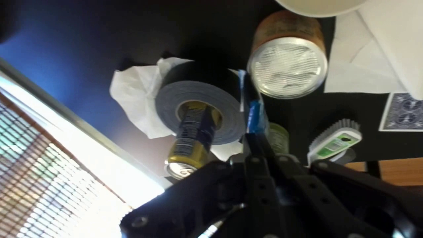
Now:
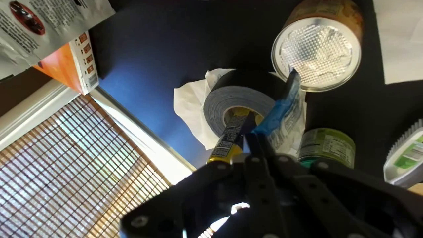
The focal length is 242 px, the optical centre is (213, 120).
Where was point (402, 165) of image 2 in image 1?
[322, 154]
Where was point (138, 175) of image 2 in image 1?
[40, 156]
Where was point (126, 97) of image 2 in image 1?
[39, 71]
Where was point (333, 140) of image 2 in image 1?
[276, 133]
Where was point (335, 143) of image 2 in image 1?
[277, 136]
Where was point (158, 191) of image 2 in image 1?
[68, 174]
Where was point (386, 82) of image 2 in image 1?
[324, 91]
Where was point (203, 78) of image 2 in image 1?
[154, 64]
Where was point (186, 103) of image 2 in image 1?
[127, 87]
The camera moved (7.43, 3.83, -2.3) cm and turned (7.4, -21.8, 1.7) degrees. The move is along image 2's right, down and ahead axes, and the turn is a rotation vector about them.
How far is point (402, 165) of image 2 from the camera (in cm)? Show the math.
In image 1: (322, 154)
Lens distortion: small
Corrected for the turn = (322, 154) rotated by (-7.4, 21.8, -1.7) degrees = (473, 197)
Shift in x = 473 - 402 = 71 px
Pixels from centre = 473 - 213 = 260 px
Depth = (focal length * move right - pixels from centre * move ahead) / shift = (242 * 7.43 - 260 * (-2.3)) / 71 = (1798.06 - (-598)) / 71 = 2396.06 / 71 = 33.7 cm
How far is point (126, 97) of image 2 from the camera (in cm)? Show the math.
In image 1: (39, 71)
Lens distortion: small
Corrected for the turn = (39, 71) rotated by (-7.4, 21.8, -1.7) degrees = (154, 112)
Shift in x = 154 - 126 = 28 px
Pixels from centre = 154 - 213 = -59 px
Depth = (focal length * move right - pixels from centre * move ahead) / shift = (242 * 7.43 - (-59) * (-2.3)) / 28 = (1798.06 - 135.7) / 28 = 1662.36 / 28 = 59.4 cm
